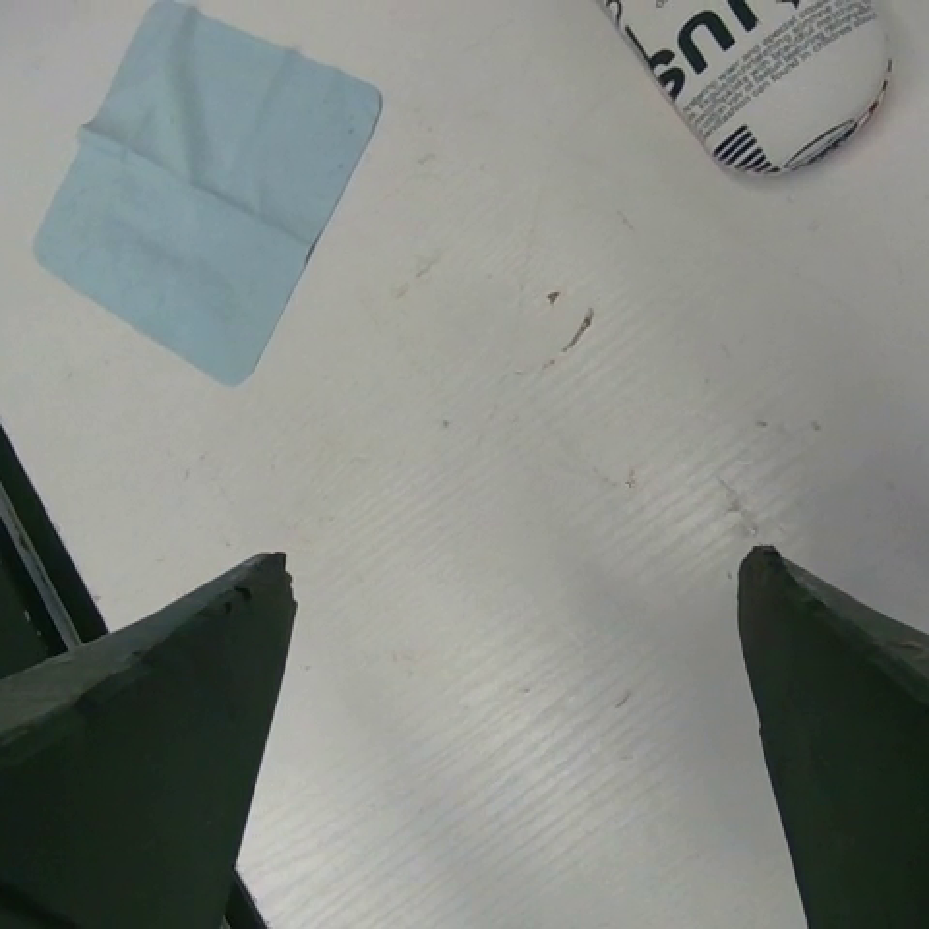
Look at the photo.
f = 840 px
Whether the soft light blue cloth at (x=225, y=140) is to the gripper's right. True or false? false
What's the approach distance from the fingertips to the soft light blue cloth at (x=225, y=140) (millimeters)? About 253 millimeters along the axis.
